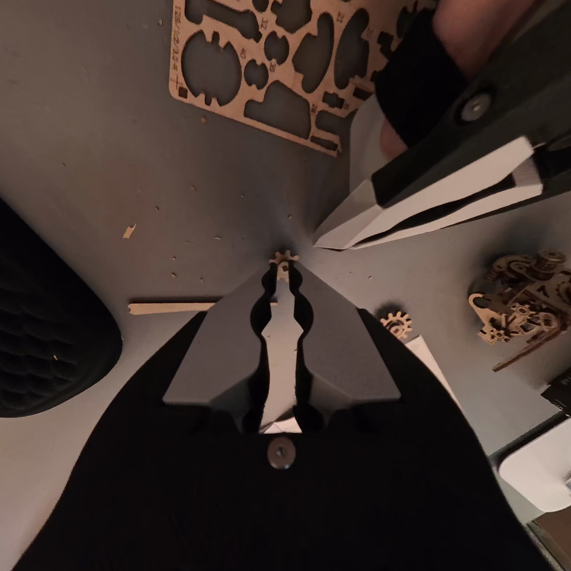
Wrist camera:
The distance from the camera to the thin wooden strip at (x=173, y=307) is 172 millimetres.
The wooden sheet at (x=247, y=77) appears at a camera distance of 128 millimetres.
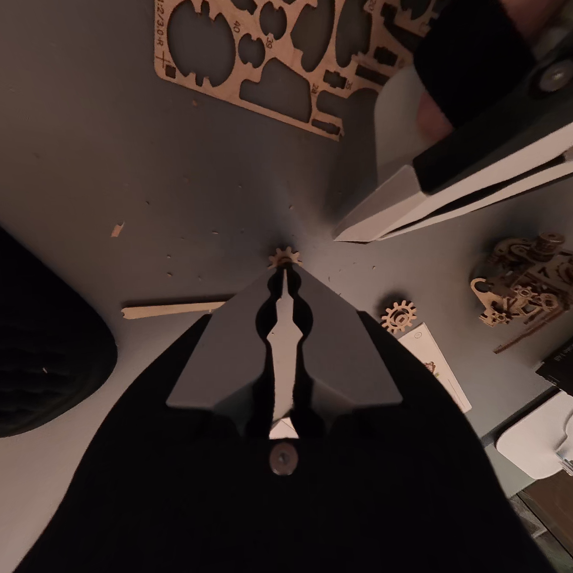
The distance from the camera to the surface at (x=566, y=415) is 287 millimetres.
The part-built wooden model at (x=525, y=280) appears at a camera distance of 161 millimetres.
